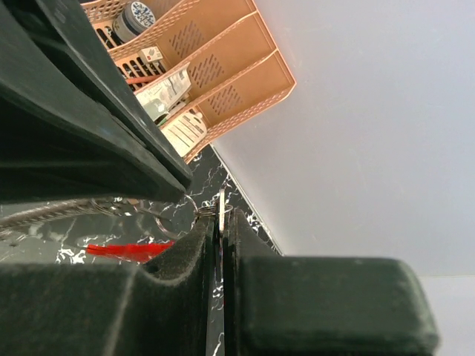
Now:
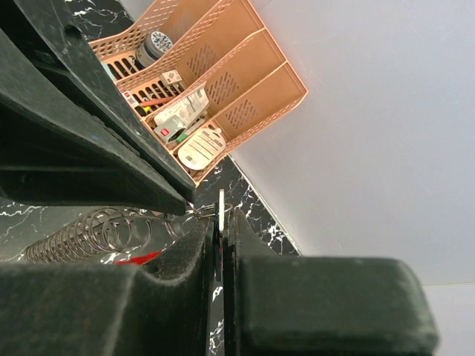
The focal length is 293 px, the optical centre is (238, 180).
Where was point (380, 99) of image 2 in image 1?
[367, 97]
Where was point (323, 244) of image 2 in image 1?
[297, 235]
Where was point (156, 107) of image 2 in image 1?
[135, 87]
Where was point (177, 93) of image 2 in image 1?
[156, 72]
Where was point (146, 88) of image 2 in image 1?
[123, 65]
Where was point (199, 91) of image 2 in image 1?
[181, 72]
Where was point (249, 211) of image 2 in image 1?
[227, 201]
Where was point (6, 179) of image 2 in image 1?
moved
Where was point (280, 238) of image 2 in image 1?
[256, 228]
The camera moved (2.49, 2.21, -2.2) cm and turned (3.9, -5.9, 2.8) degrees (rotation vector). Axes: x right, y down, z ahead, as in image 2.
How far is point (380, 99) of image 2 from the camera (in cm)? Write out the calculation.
Same point in image 1: (367, 97)
Lens distortion: small
Without the rotation = (367, 97) rotated by (-3.9, 5.9, -2.8) degrees = (398, 107)
Disparity in x = 398 - 380 = 18 px
Pixels from centre = 398 - 238 = 160 px
Depth = (focal length · move right - pixels from centre · move ahead) / disparity = (293 · 2.49 - 160 · (-2.2)) / 18 = (729.57 - (-352)) / 18 = 1081.57 / 18 = 60.1 cm
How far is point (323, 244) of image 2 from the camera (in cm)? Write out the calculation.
Same point in image 1: (297, 235)
Lens distortion: small
Without the rotation = (297, 235) rotated by (-3.9, 5.9, -2.8) degrees = (334, 254)
Disparity in x = 334 - 323 = 11 px
Pixels from centre = 334 - 238 = 96 px
Depth = (focal length · move right - pixels from centre · move ahead) / disparity = (293 · 2.49 - 96 · (-2.2)) / 11 = (729.57 - (-211.2)) / 11 = 940.77 / 11 = 85.5 cm
